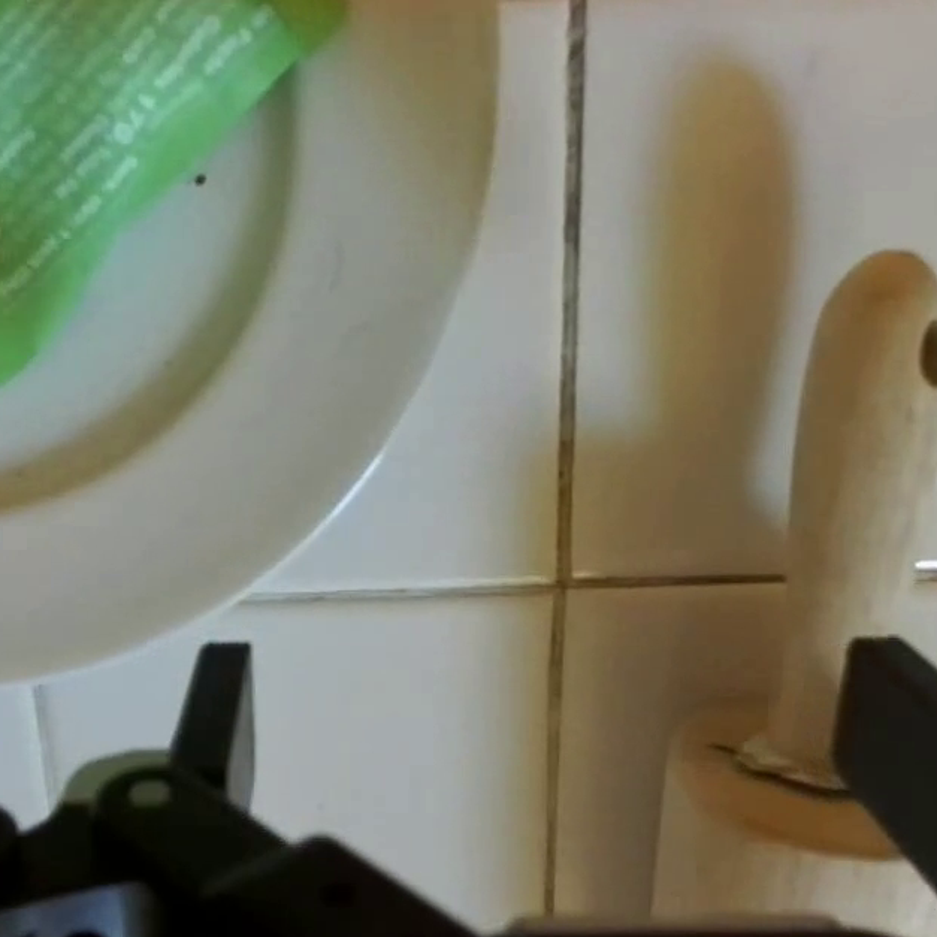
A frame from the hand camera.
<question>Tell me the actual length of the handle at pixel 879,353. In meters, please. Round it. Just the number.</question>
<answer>0.09</answer>
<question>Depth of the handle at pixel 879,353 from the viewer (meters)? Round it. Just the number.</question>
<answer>0.18</answer>
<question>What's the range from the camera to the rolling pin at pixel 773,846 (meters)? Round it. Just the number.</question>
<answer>0.20</answer>
